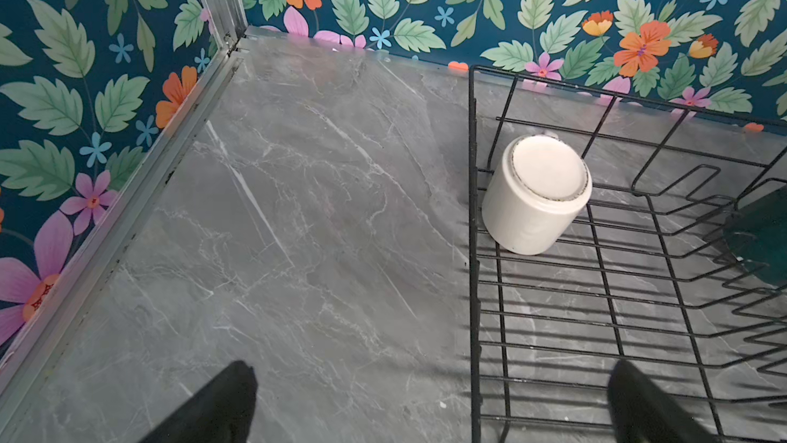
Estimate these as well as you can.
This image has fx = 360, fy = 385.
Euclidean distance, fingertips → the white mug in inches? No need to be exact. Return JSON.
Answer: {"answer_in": 9}
